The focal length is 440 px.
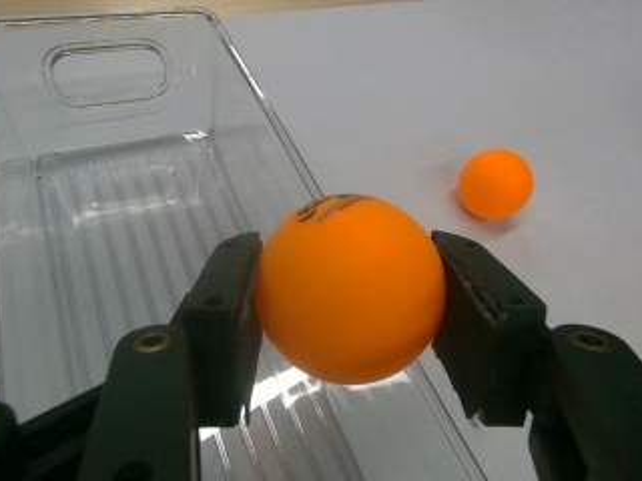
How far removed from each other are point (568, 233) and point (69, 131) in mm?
290

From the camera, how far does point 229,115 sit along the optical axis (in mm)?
253

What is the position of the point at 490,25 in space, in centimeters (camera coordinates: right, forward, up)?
(15.5, 40.4, 19.8)

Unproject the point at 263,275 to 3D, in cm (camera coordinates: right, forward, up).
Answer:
(-1.1, 8.5, -0.7)

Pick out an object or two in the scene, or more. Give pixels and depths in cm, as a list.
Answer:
- orange ball [350, 291]: 7.1 cm
- ribbed box [109, 201]: 21.4 cm

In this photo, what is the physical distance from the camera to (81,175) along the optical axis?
0.219 meters

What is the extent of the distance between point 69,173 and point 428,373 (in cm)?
20.3

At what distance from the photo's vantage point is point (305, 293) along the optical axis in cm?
7.4

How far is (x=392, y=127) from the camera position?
0.294 metres

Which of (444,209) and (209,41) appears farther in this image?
(444,209)

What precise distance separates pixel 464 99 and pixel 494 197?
4.85 inches

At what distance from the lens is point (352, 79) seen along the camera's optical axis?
0.315 m

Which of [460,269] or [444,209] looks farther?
[444,209]

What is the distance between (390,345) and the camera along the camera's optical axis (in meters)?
0.075

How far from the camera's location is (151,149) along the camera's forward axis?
0.238 m

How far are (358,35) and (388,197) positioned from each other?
0.550 ft

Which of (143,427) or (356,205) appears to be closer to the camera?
(143,427)

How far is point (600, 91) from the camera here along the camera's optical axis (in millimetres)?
379
